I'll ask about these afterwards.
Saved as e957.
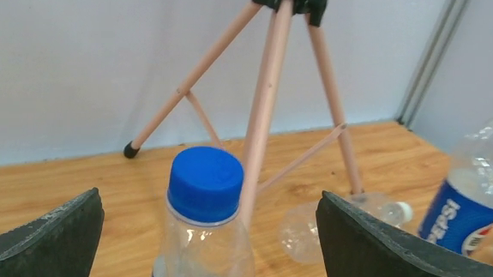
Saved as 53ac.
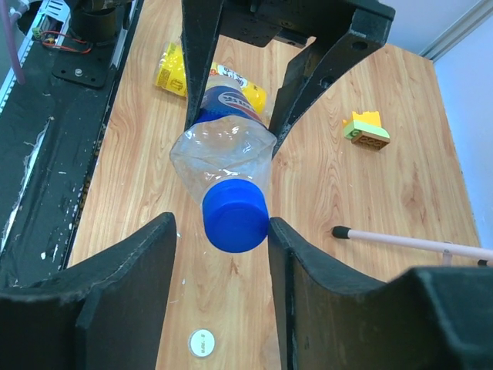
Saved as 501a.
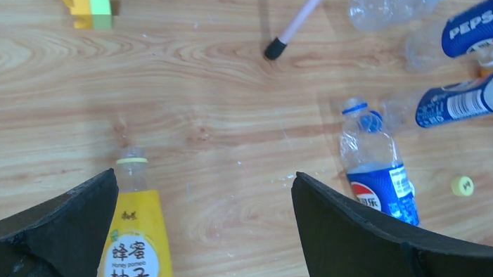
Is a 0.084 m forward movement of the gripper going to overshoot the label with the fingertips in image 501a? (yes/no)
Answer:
no
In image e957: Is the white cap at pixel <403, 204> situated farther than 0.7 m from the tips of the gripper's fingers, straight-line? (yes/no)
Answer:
no
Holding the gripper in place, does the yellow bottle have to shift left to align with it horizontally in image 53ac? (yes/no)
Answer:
no
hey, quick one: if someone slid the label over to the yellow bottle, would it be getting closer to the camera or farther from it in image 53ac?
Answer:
farther
